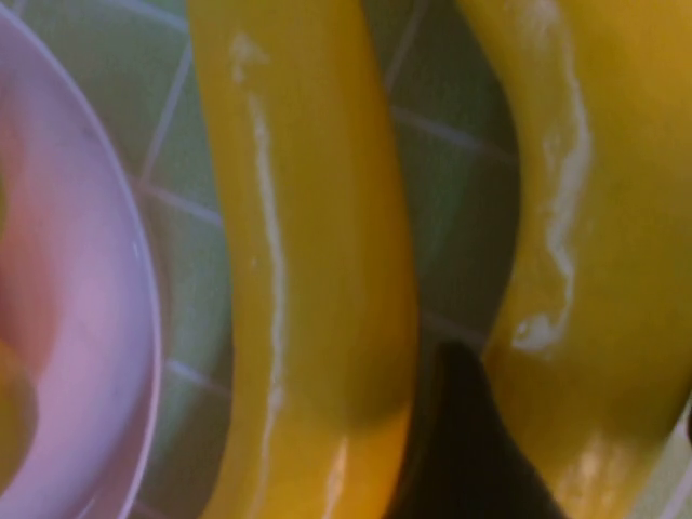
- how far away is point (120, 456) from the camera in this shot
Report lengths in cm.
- ~16.7 cm
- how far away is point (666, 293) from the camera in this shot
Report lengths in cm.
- ~10.7 cm
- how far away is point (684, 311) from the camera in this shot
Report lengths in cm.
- ~10.7 cm
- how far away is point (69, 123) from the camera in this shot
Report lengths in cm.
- ~15.7 cm
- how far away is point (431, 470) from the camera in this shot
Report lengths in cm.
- ~8.1 cm
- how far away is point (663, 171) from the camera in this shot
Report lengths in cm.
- ~10.4 cm
